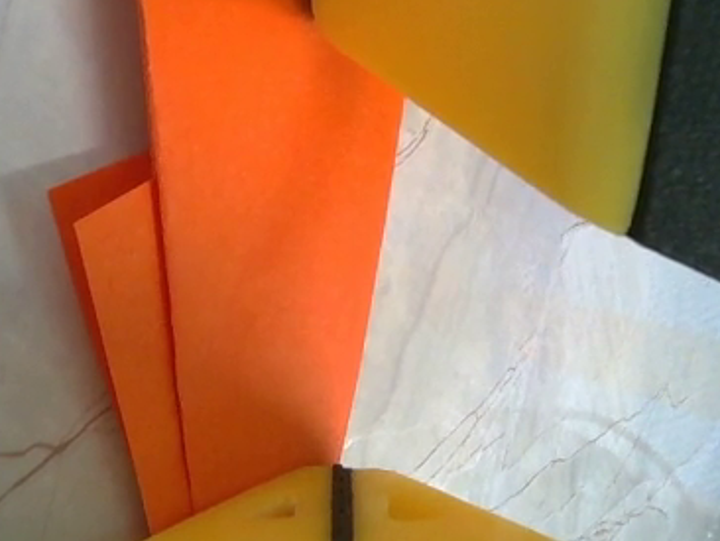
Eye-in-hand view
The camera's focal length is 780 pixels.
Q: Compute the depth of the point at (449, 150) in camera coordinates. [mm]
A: Somewhere near 109 millimeters.
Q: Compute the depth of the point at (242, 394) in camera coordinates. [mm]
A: Somewhere near 83 millimeters.
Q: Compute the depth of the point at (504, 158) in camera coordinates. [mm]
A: Somewhere near 60 millimeters.
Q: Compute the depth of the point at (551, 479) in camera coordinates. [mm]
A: Somewhere near 168 millimeters.
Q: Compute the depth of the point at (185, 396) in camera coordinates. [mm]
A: Somewhere near 77 millimeters.
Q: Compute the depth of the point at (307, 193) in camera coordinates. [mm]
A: Somewhere near 84 millimeters.
